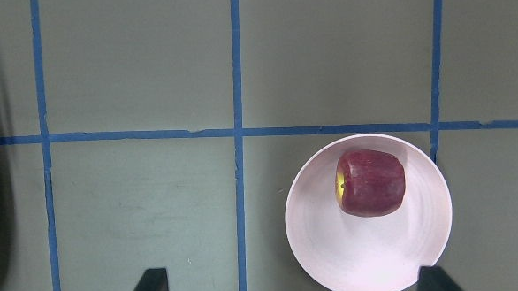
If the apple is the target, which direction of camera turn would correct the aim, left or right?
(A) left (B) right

B

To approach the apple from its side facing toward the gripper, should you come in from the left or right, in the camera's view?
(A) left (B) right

A

